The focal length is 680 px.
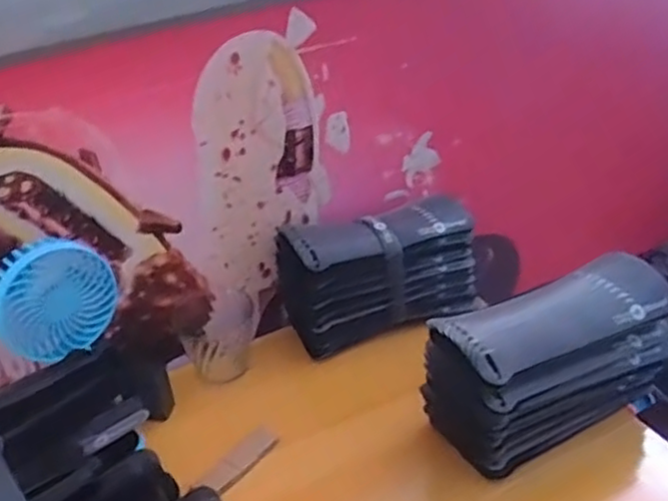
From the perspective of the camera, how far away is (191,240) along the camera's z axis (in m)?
0.727

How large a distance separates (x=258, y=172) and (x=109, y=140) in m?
0.166

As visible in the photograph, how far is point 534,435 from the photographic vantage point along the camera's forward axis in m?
0.590

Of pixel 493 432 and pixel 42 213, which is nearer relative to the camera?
pixel 493 432

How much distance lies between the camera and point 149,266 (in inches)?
28.03

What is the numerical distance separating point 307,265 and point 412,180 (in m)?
0.242

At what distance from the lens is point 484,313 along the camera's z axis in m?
0.559

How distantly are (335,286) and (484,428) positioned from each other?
0.735 ft

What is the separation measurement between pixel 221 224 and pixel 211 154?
80mm

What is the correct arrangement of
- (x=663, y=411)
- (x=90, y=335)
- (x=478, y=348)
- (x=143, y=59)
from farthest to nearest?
1. (x=663, y=411)
2. (x=143, y=59)
3. (x=90, y=335)
4. (x=478, y=348)

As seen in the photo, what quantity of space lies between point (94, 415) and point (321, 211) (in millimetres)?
376

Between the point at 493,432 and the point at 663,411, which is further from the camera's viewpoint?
the point at 663,411

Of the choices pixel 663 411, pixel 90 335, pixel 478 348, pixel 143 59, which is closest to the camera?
pixel 478 348

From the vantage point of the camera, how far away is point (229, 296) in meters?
0.742

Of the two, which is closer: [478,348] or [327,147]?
[478,348]

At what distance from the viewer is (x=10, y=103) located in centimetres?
58.6

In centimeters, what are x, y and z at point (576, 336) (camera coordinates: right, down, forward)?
(20.1, 7.2, 57.2)

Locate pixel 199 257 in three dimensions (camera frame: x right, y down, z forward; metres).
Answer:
(-0.149, 0.008, 0.739)

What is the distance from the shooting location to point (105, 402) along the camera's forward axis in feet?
1.767

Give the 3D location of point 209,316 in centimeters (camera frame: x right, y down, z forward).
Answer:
(-14.0, 7.5, 75.2)

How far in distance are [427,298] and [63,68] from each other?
45.6cm

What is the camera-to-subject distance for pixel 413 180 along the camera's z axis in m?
0.872

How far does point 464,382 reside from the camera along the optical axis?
54.6cm
